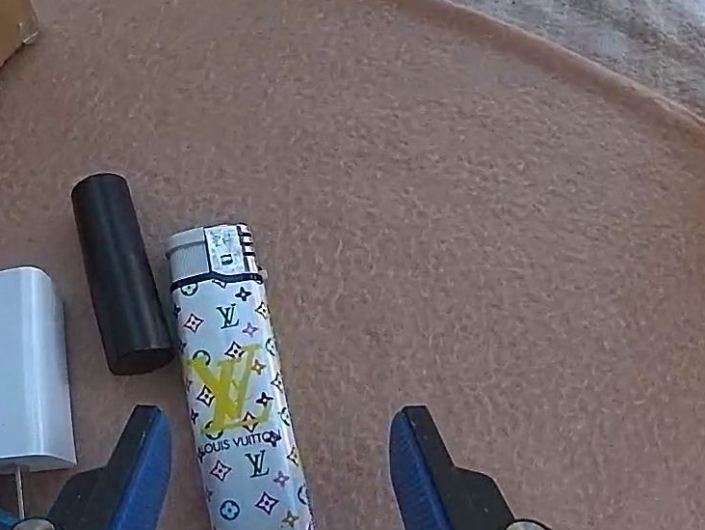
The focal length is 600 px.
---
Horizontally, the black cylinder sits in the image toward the left.
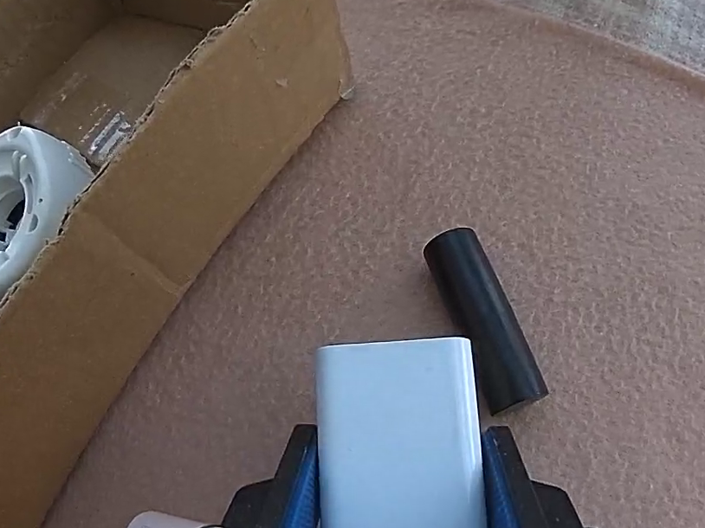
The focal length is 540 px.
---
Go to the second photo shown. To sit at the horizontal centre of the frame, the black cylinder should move left.
